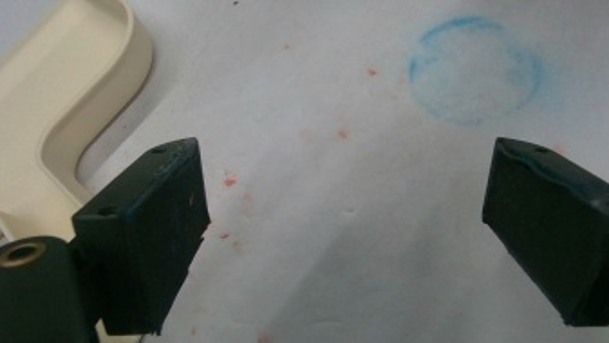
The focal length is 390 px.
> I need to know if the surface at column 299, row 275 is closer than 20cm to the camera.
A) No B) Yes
B)
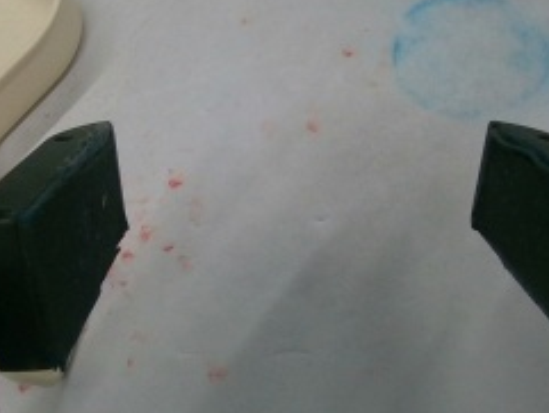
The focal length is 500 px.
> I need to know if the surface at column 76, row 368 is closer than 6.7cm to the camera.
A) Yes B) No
B)
